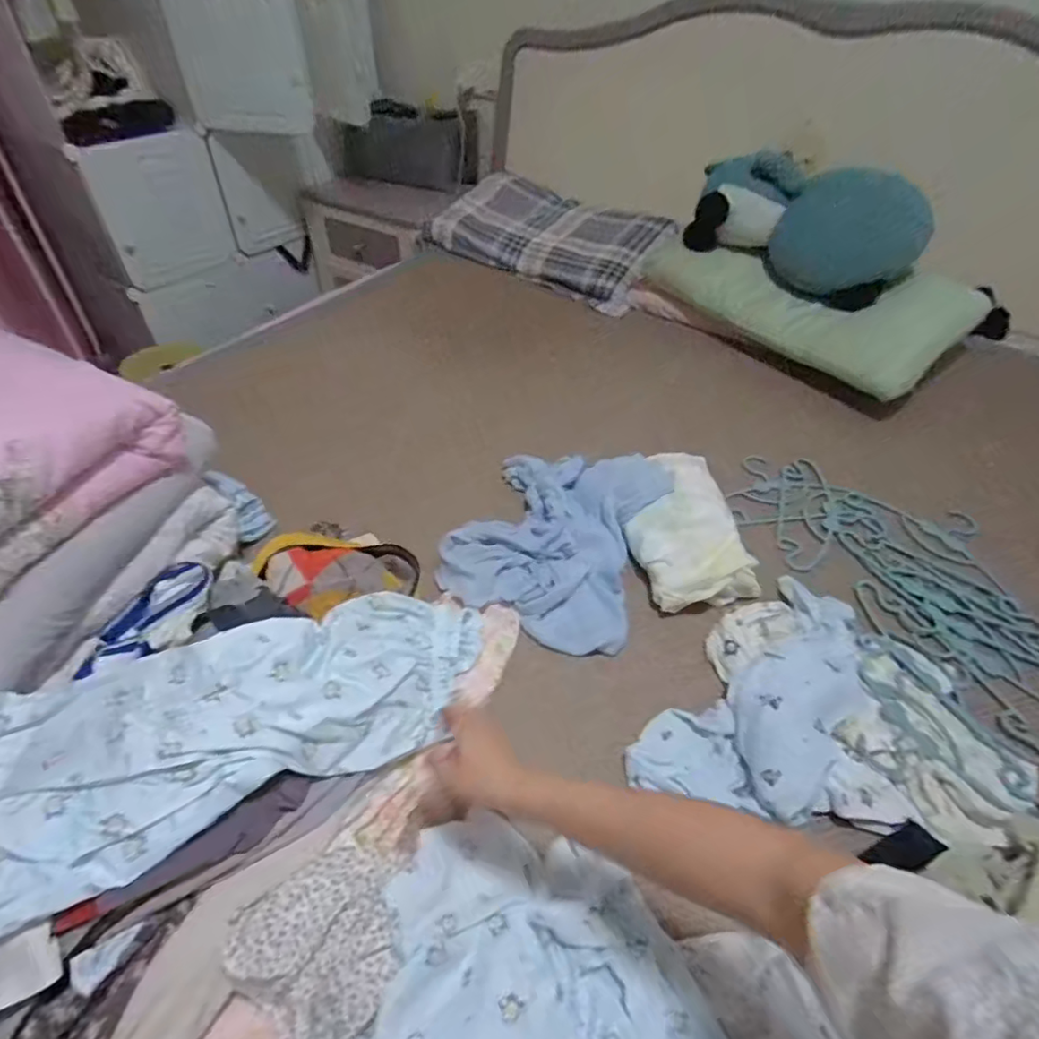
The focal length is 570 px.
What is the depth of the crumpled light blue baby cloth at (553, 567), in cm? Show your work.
Edges: (439, 587), (671, 477)
True span: about 39.0 cm
Span in pixels = sqrt((671 - 439)^2 + (587 - 477)^2) = 257 px
Depth = focal length * true span / span in pixels = 570 * 39.0 / 257 = 86.5 cm
